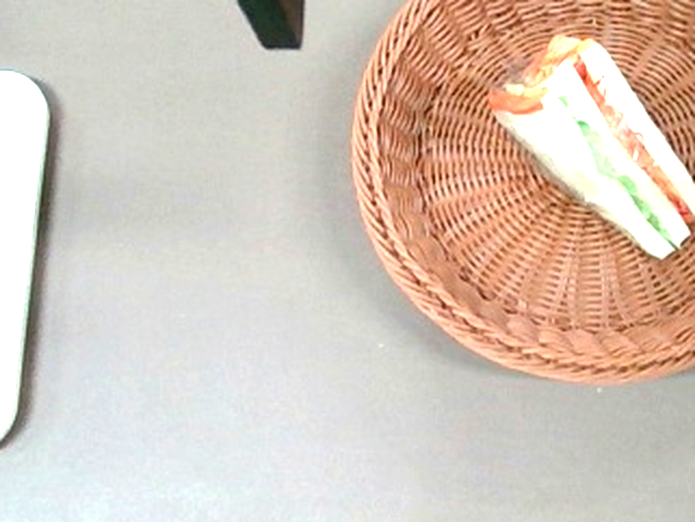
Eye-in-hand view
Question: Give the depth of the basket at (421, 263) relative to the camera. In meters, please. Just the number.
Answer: 0.500

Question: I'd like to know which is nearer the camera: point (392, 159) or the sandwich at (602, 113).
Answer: sandwich at (602, 113)

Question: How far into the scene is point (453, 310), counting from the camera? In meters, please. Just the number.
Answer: 0.485

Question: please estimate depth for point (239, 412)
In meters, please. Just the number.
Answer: 0.547

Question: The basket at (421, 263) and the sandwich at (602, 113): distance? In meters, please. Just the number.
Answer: 0.135

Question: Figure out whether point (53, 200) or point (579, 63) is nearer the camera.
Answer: point (579, 63)

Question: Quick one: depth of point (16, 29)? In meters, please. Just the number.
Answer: 0.641

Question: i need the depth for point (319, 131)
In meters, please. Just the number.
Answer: 0.587

